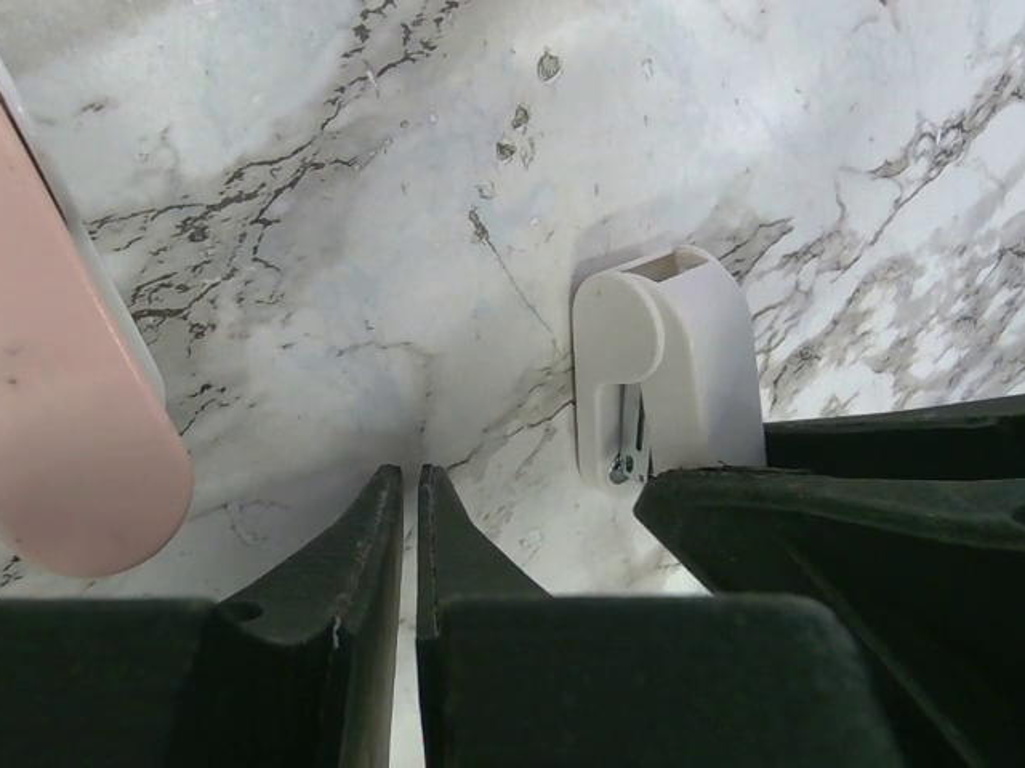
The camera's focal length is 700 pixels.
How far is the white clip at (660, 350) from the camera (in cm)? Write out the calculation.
True size ~ 4.8 cm
Opposite edges: (650, 256), (673, 468)
Size in pixels = sqrt((673 - 650)**2 + (468 - 256)**2) = 213 px
Depth = focal length * true size / size in pixels = 700 * 4.8 / 213 = 15.8 cm
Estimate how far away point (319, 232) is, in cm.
12.7
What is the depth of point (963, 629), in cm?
10.8
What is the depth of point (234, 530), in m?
0.136
